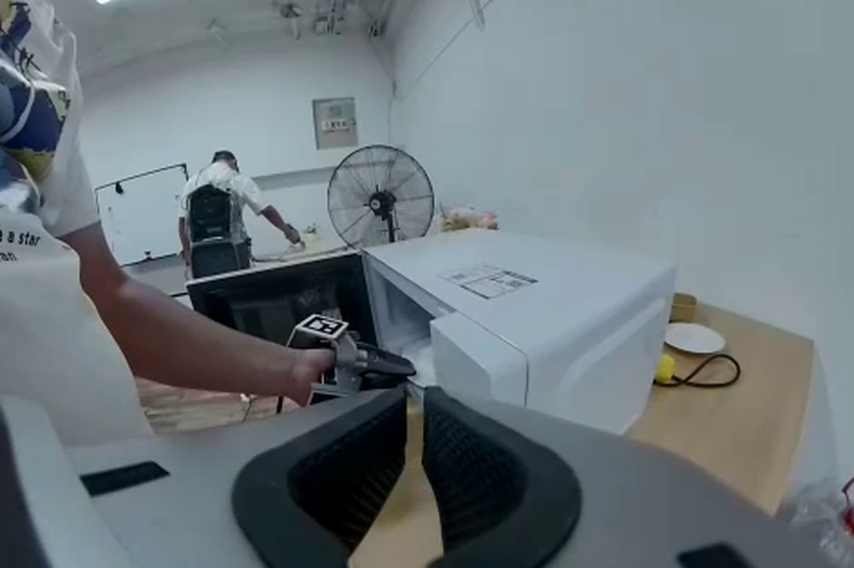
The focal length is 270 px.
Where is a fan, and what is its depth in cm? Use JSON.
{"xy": [380, 190], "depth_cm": 182.6}
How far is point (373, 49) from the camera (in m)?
2.612
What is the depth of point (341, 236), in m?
1.782
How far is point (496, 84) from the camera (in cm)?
128.8
